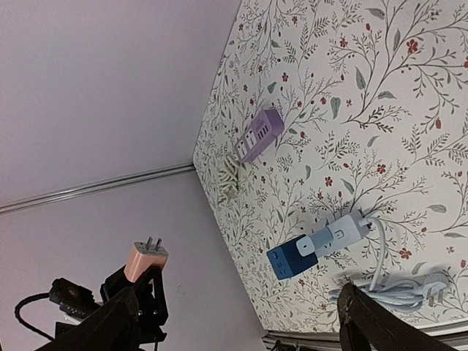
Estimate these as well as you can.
Turning the picture a quarter turn clockwise, is the blue socket block at [288, 263] then above or below the plug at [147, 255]?
below
If someone denied that the blue socket block at [288, 263] is farther from the camera than the plug, would they be right or wrong?
wrong
Would the purple power strip lead if the plug and the purple power strip got reeled in toward the camera together?
no
Is it wrong to say the plug isn't to the left of the purple power strip?
yes
